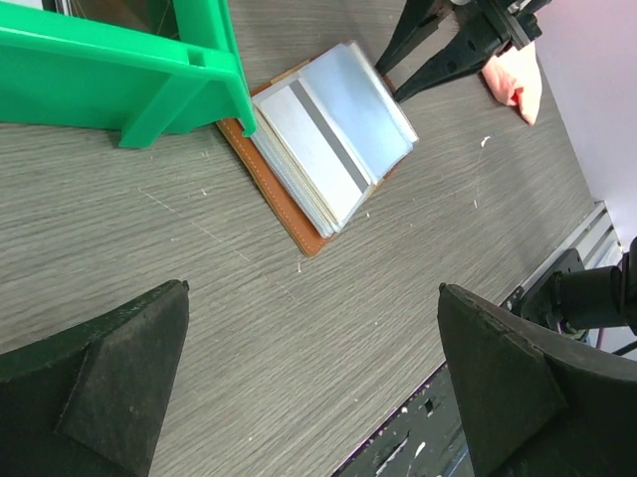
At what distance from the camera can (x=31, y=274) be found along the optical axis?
6.85 inches

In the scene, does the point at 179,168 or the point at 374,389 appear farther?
the point at 374,389

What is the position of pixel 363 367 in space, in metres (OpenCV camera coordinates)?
(0.029, 0.083, 0.277)

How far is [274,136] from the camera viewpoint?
0.249 m

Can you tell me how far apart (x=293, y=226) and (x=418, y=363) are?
141 millimetres

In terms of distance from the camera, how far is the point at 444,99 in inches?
16.94

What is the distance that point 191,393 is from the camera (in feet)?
0.667

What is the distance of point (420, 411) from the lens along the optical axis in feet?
0.984

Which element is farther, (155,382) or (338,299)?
(338,299)

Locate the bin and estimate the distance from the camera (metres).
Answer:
(47,61), 0.139 metres

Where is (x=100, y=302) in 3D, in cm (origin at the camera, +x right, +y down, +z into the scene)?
(-9.6, 2.8, 18.8)

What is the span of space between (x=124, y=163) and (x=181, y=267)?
5.8cm

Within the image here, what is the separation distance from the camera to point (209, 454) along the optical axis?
0.663ft

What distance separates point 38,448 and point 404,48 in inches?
12.39

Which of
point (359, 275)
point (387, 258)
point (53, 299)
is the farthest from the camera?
point (387, 258)

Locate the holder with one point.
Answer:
(297, 215)

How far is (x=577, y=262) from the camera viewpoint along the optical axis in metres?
0.533

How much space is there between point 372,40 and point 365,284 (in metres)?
0.219

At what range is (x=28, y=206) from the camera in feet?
0.587
